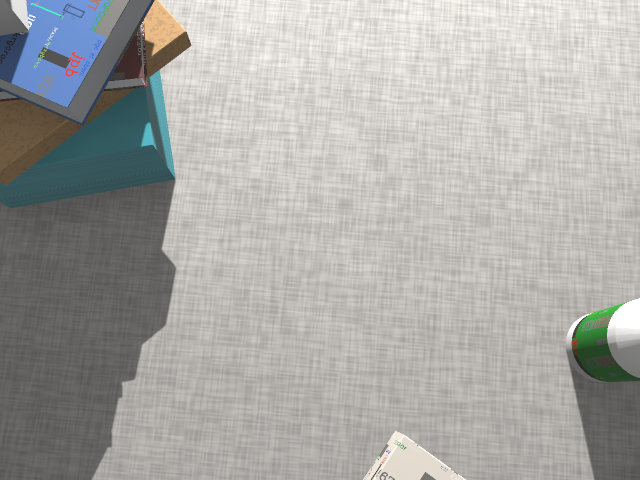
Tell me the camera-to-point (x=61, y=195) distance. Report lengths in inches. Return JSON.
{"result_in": 24.8}

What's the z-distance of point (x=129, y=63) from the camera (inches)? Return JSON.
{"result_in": 20.8}

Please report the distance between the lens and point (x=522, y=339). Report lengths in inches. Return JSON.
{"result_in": 24.1}

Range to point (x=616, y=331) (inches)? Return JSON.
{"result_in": 20.0}

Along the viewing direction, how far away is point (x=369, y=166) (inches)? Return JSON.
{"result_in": 25.5}

